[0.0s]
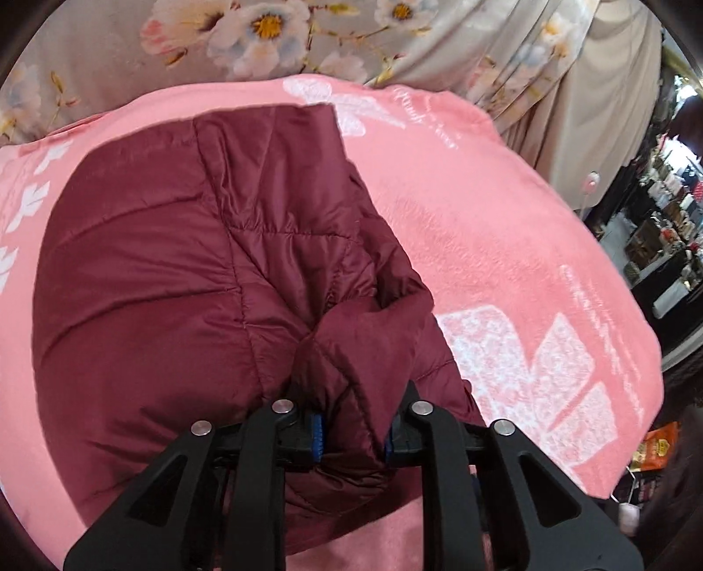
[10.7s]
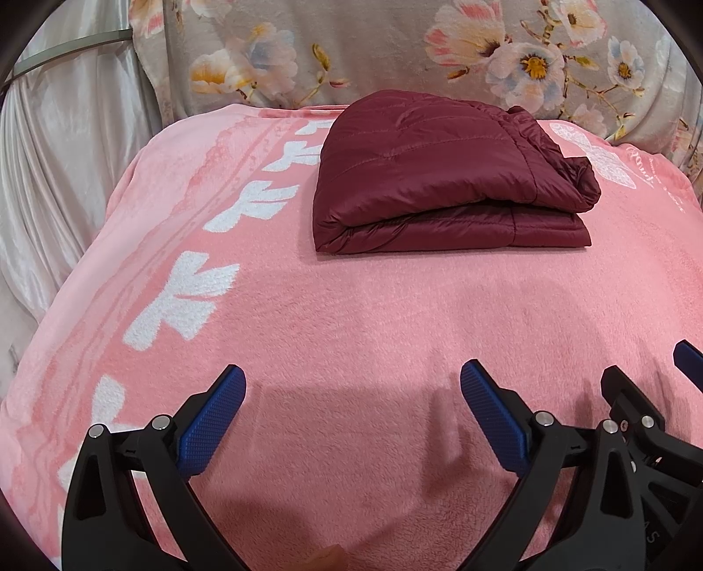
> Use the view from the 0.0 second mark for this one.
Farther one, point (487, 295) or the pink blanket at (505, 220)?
My answer is the pink blanket at (505, 220).
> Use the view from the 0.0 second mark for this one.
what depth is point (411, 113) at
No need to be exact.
56 cm.
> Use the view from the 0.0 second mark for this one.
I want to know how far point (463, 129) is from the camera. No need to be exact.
Depth: 58 cm.
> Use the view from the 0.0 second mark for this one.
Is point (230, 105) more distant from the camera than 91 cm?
No.
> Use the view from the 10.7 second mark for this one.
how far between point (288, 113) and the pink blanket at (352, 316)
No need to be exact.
roughly 58 cm
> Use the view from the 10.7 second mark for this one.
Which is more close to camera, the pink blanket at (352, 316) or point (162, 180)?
I'd say the pink blanket at (352, 316).
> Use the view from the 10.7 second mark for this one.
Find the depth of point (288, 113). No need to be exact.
It's 53 cm away.
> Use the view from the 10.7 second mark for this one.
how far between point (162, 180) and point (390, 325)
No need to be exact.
It's about 47 cm.
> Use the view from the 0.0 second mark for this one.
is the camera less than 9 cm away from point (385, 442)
Yes.
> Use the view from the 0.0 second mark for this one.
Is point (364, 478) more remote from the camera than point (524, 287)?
No.
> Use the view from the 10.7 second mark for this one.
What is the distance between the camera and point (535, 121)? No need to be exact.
Approximately 21 cm.
